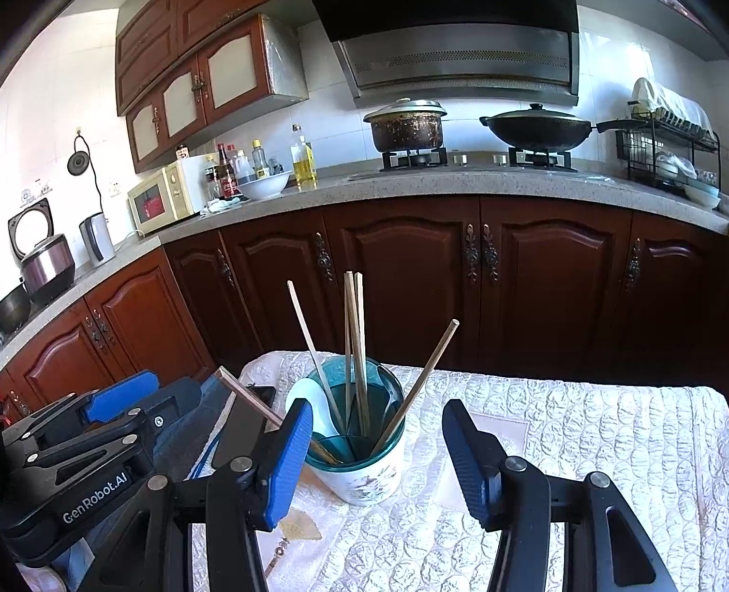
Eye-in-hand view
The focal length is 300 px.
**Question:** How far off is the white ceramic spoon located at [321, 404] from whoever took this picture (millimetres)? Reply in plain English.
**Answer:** From the viewpoint of this photo, the white ceramic spoon located at [321, 404] is 307 mm away.

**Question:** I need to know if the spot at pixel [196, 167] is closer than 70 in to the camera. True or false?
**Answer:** True.

